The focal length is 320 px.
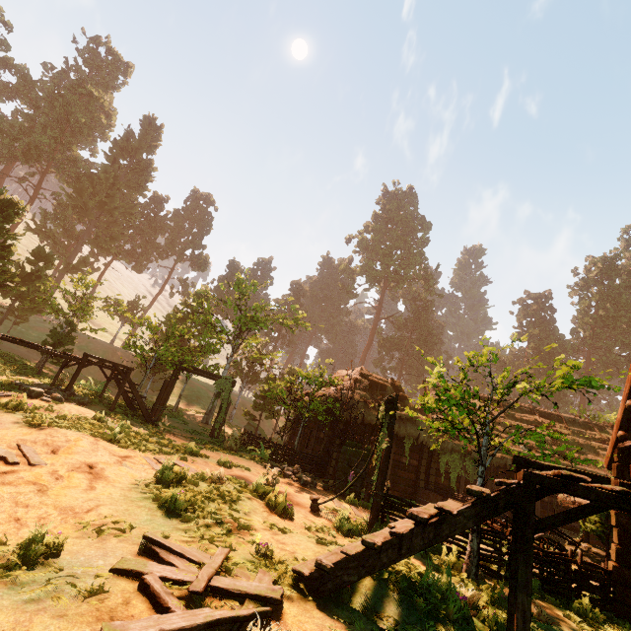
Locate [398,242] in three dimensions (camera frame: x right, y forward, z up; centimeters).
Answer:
(1600, 6059, 1411)

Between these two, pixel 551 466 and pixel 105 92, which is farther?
pixel 105 92

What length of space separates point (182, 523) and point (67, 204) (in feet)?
169

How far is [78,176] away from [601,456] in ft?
189

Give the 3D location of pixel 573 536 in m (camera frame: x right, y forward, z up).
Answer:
(13.14, 16.08, -11.28)

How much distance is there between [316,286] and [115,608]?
2625 inches

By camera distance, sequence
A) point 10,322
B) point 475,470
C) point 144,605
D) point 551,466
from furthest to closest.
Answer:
point 10,322, point 475,470, point 551,466, point 144,605

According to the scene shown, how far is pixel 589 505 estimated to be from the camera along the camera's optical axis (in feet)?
10.8

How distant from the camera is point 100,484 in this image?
596cm

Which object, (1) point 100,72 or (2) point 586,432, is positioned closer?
(2) point 586,432

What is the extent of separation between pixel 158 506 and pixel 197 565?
7.15ft

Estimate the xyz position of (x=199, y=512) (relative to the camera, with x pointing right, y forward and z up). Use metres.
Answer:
(-2.10, 5.73, -3.57)

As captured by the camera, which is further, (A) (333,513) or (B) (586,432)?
(B) (586,432)

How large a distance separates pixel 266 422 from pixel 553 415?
36043 mm

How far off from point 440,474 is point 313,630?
1804 cm

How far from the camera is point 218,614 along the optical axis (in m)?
2.94

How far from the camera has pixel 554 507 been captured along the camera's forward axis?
56.9ft

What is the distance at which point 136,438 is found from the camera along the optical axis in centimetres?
1084

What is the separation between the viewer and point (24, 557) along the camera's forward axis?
3.27 metres

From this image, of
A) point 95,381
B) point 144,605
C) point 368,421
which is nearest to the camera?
point 144,605

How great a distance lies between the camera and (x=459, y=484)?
18.3m

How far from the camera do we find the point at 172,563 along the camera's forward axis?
151 inches

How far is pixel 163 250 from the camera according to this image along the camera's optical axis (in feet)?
170
